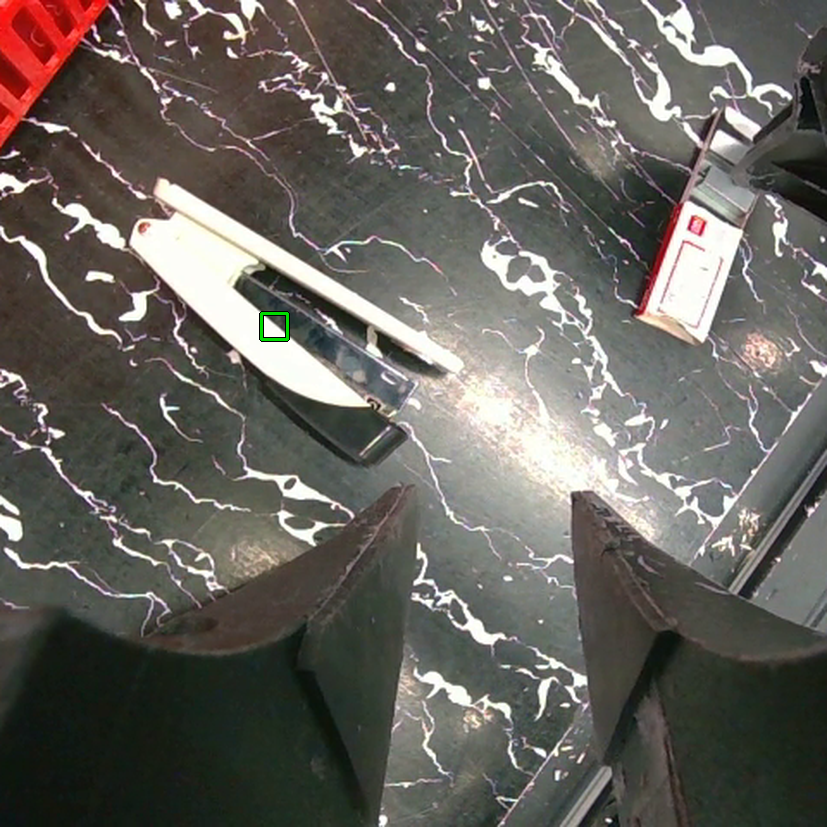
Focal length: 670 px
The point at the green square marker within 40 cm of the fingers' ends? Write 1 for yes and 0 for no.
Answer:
1
